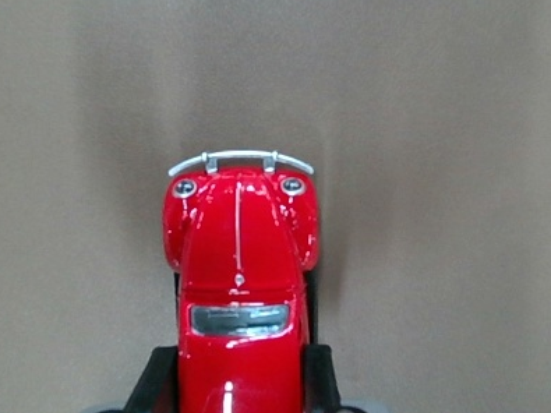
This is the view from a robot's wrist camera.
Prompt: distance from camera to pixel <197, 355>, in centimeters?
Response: 14.4

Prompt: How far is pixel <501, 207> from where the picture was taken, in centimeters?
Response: 17.0

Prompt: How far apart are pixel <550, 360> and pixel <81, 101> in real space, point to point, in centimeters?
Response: 17.3

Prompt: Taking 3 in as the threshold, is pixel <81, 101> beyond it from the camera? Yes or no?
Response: Yes

